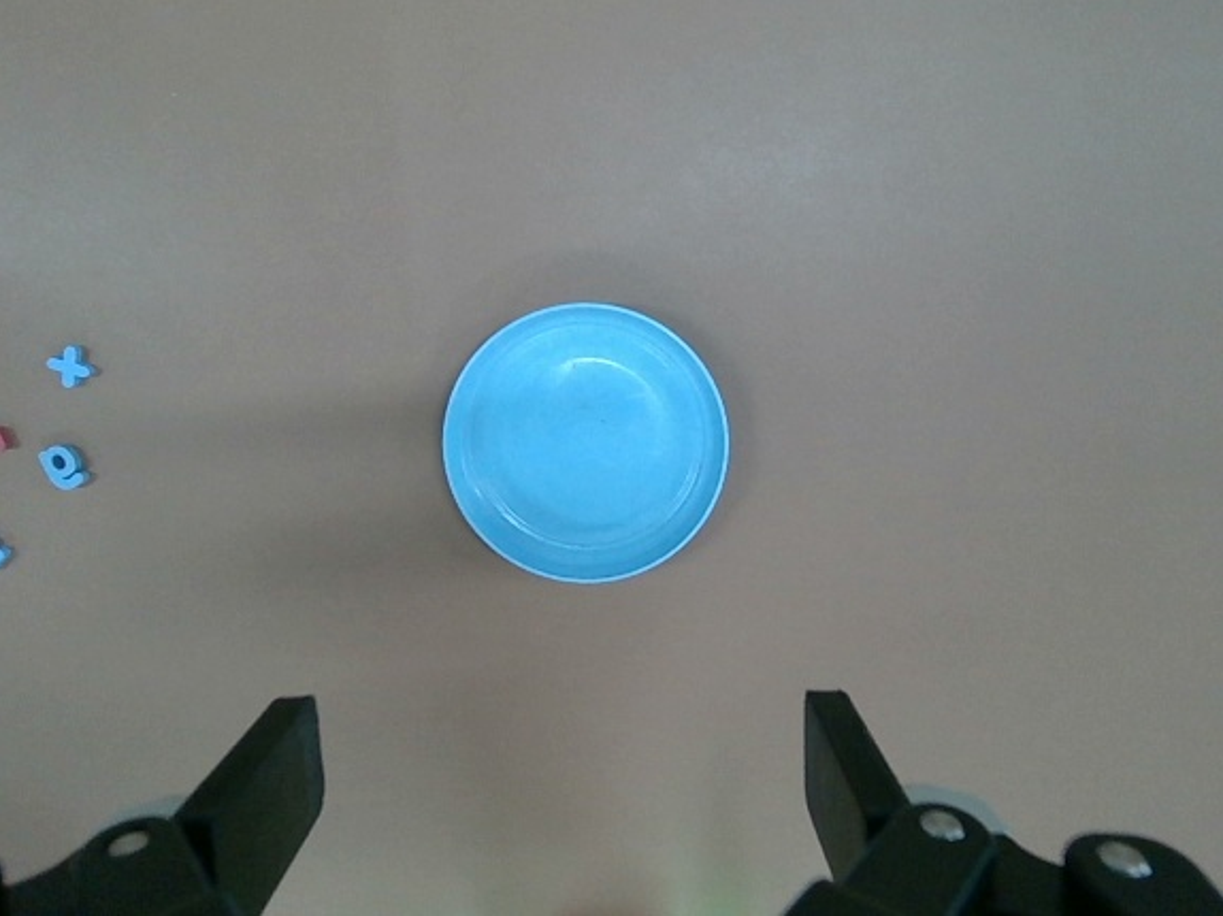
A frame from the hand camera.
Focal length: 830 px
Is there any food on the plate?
No, the plate is empty.
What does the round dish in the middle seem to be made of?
Probably plastic
How wide should I open the fingers to get around the blue plate at (586, 439)?
Approximately 20 centimeters
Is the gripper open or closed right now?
It's open
